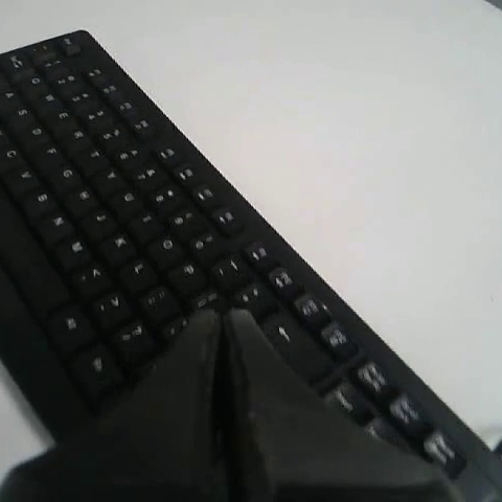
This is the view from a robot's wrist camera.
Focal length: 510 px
Measured against the claw, the keyboard at pixel (85, 229) lies left.
The keyboard at pixel (85, 229) lies ahead of the gripper tips, along the gripper axis, by 6 inches.
